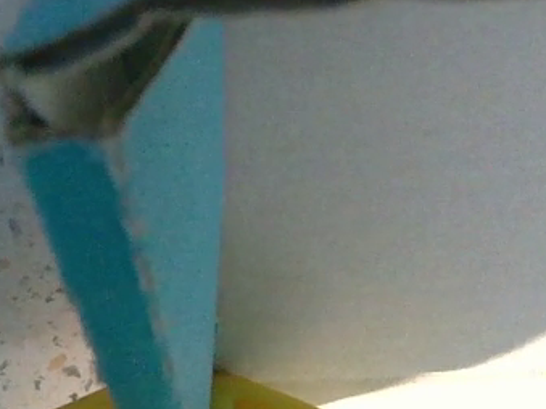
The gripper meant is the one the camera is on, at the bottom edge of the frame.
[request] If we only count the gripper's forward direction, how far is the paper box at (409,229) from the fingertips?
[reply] roughly 0.022 m
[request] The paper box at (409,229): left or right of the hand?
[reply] right
